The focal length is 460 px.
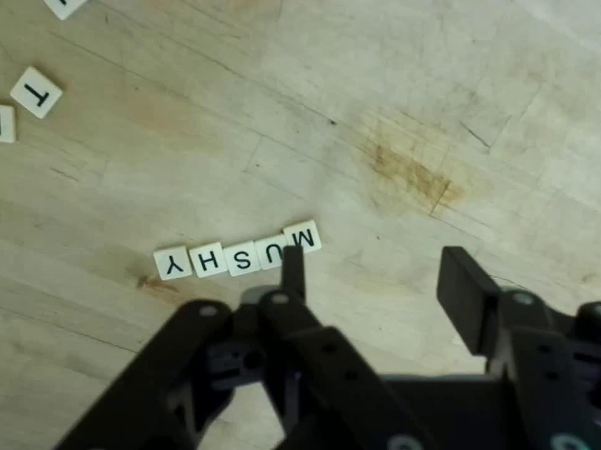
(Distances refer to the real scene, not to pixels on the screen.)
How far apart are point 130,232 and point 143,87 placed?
8.1 centimetres

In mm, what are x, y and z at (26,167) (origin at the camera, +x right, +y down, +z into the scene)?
(-147, -31, 242)

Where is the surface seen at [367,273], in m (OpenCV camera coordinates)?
(0.041, 0.030, 0.283)

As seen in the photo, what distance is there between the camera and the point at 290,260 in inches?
5.92

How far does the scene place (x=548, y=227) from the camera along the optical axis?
0.28 meters

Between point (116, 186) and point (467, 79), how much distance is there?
7.85 inches

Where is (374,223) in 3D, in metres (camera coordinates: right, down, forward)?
(0.044, -0.001, 0.272)

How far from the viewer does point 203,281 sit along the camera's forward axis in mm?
275

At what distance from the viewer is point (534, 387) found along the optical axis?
8.4cm

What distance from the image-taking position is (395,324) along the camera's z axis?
0.30 meters

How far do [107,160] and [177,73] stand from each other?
0.06 metres

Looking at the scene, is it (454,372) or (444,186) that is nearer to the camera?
(444,186)

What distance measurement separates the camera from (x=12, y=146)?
0.781 ft

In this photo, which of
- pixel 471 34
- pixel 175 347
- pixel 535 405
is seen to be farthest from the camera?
pixel 471 34

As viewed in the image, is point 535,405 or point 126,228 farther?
point 126,228

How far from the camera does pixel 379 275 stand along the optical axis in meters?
0.28

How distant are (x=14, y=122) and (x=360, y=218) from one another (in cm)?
19.2

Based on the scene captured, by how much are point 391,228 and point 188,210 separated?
11.9 centimetres

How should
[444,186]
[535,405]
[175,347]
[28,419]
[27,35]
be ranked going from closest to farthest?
[535,405]
[175,347]
[27,35]
[444,186]
[28,419]

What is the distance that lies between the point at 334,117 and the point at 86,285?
0.17 meters

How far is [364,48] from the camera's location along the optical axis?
23.9 cm

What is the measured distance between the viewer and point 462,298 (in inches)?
5.79

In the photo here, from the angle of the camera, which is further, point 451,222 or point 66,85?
point 451,222
